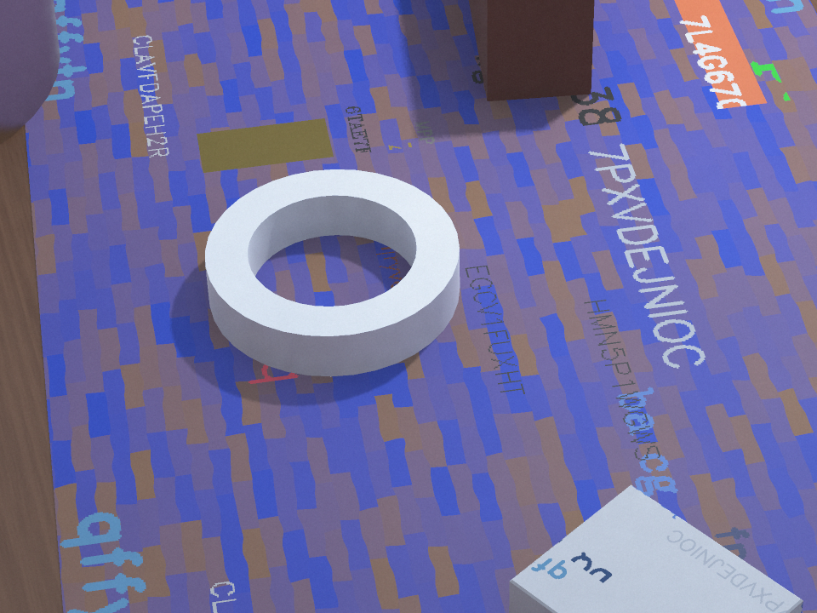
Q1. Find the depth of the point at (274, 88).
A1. 1184mm

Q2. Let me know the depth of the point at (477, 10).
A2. 1186mm

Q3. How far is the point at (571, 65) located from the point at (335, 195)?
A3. 154mm

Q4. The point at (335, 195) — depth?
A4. 1083mm

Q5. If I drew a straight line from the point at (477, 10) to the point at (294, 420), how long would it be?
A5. 278mm

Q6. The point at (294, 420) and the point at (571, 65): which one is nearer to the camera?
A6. the point at (294, 420)

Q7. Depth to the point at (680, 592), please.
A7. 895mm

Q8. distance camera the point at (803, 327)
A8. 1045mm

